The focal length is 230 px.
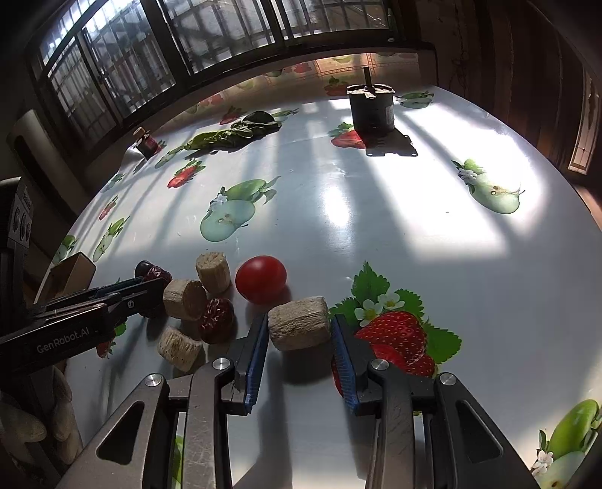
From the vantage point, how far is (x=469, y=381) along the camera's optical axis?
85mm

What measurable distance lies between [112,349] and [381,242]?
257 mm

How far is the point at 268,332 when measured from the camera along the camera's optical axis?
113 mm

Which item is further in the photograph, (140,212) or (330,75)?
(330,75)

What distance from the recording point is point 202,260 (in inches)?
6.17

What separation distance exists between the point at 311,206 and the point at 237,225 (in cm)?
6.9

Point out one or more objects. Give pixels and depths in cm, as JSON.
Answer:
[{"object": "tan cut sugarcane chunk", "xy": [299, 322], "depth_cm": 11.1}, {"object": "round red cherry tomato", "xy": [260, 279], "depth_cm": 13.3}]

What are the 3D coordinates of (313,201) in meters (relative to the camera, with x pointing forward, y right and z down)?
(0.197, 0.014, -0.051)

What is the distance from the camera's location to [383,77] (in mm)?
368

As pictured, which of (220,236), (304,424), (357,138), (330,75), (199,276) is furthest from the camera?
(330,75)

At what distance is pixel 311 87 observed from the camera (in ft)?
1.37

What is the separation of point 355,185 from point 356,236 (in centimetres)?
6.3

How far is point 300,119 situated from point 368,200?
0.25m

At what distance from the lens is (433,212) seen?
0.16 metres

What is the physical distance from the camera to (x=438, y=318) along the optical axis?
112mm

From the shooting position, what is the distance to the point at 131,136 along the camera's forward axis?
1.09 m

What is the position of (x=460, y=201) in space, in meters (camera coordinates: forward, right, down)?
(0.156, 0.138, -0.050)

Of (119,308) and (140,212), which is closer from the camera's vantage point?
(119,308)
